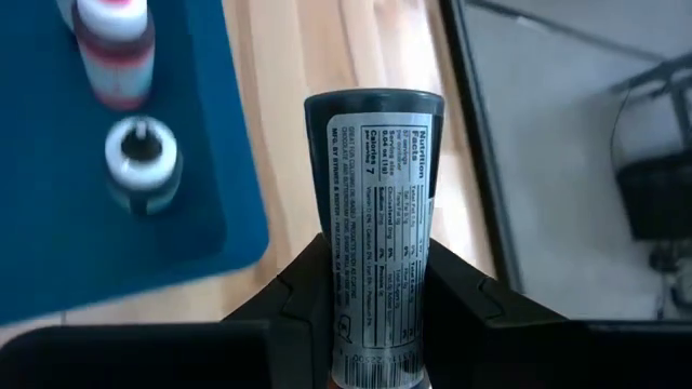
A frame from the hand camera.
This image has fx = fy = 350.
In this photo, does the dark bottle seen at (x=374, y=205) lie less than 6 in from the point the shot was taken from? Yep.
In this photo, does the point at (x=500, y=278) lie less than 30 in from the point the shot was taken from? Yep.
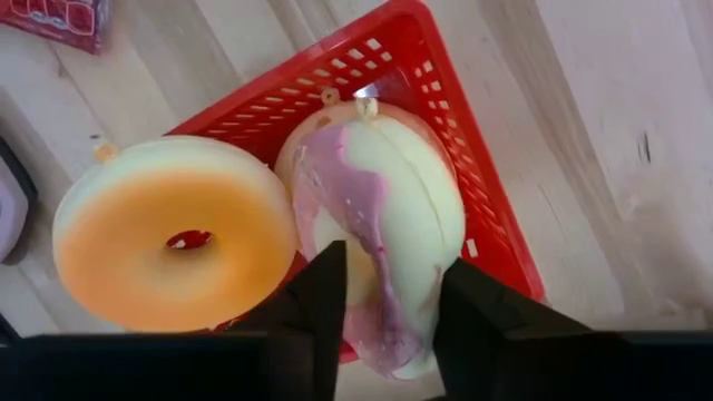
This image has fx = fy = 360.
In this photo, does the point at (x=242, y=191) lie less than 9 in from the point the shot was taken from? Yep.
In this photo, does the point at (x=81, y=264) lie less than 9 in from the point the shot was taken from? Yep.
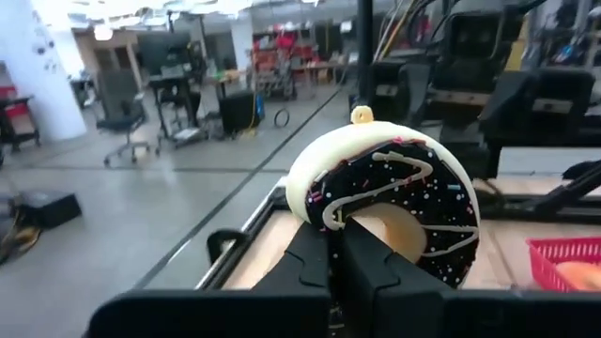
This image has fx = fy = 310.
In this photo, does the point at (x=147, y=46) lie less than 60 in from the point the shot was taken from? Nope.
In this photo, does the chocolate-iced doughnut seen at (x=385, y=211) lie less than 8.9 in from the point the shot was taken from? Yep.
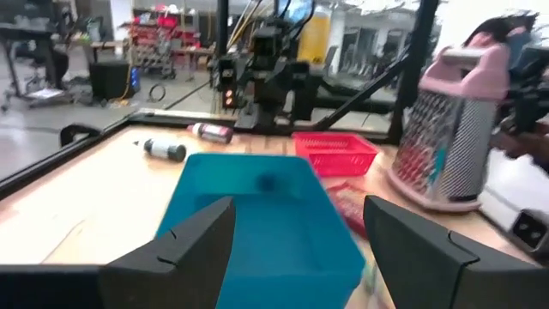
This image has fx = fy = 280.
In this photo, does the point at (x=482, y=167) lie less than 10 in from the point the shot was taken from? Nope.
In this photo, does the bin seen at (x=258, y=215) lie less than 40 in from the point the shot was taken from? Yep.
